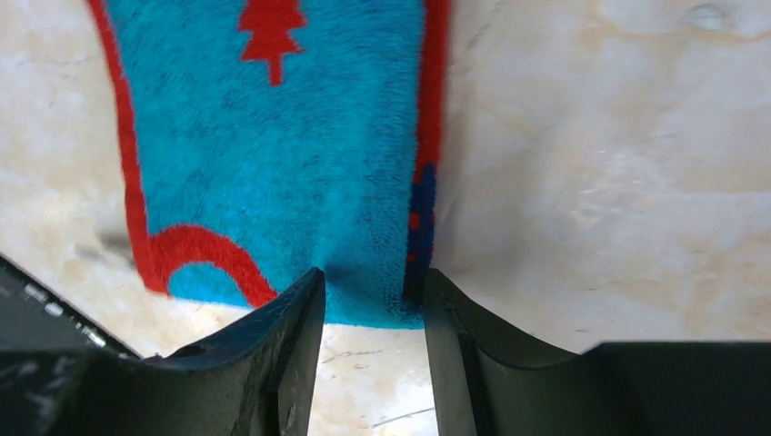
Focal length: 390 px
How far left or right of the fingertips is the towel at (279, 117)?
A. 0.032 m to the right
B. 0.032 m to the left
B.
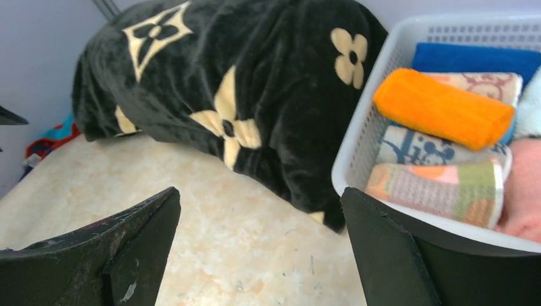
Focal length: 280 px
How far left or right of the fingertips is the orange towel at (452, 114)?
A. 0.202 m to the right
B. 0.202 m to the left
A.
